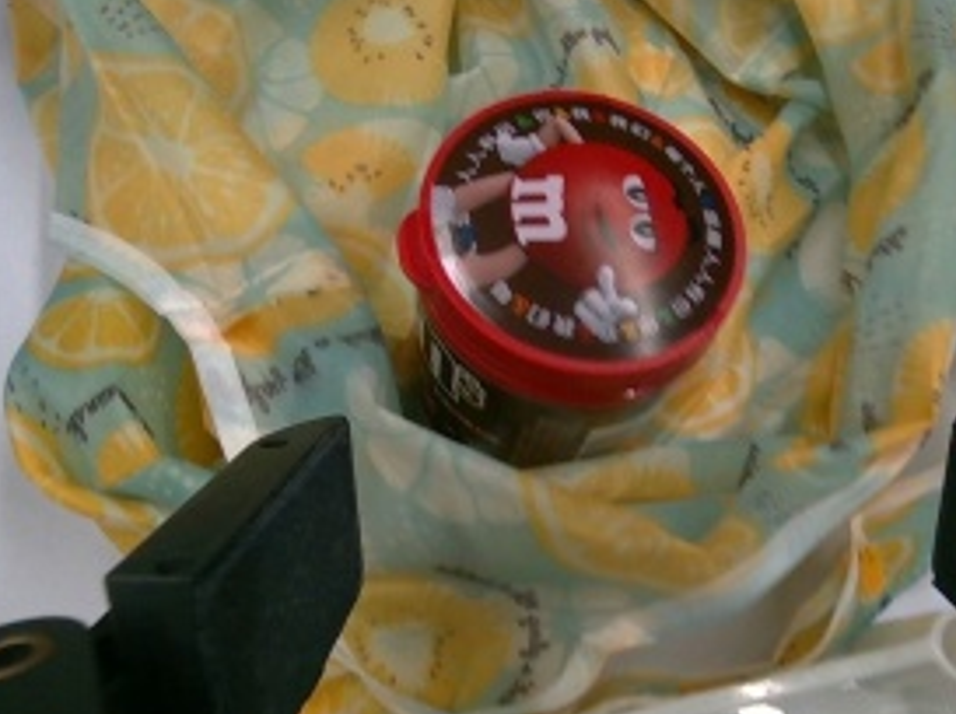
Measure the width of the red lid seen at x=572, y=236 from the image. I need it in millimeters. 60 mm
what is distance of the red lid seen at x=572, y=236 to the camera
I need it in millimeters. 140 mm
